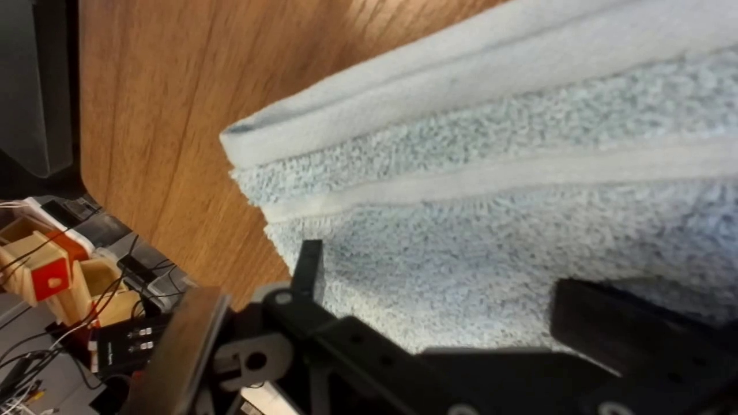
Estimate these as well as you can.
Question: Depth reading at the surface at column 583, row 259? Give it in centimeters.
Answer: It's 11.9 centimetres away.

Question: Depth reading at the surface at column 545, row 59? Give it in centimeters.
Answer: It's 10.3 centimetres away.

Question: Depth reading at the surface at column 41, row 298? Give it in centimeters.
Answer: It's 112.1 centimetres away.

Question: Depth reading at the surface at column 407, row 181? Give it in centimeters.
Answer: It's 13.3 centimetres away.

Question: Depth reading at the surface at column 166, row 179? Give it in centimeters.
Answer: It's 20.6 centimetres away.

